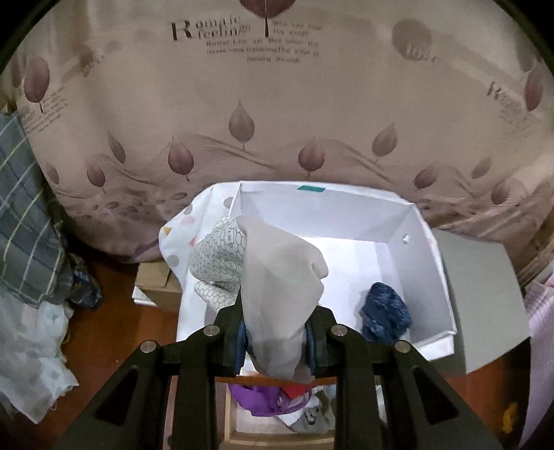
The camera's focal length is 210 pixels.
> Quick check: how far is the spot at pixel column 424, row 327 from the spot at pixel column 311, row 317?
[A] 15.4 centimetres [B] 8.9 centimetres [C] 26.6 centimetres
C
> What's the distance from my viewpoint to the spot at pixel column 435, row 347?
[A] 26.0 centimetres [B] 102.5 centimetres [C] 203.7 centimetres [D] 51.6 centimetres
A
> How far into the scene is the spot at pixel column 188, row 363, counting from the camera?
[A] 6.1 centimetres [B] 11.9 centimetres
A
> Based on this photo, what's the distance between the spot at pixel column 188, row 363 and the spot at pixel column 453, row 179?
[A] 62.0 centimetres [B] 88.6 centimetres
A
> If you measured from the camera, would the spot at pixel column 424, row 327 or the spot at pixel column 453, row 179 be closer?
[A] the spot at pixel column 424, row 327 [B] the spot at pixel column 453, row 179
A
> What depth would a depth sensor at the camera report for the spot at pixel column 282, row 166?
[A] 71.5 centimetres [B] 46.8 centimetres
B
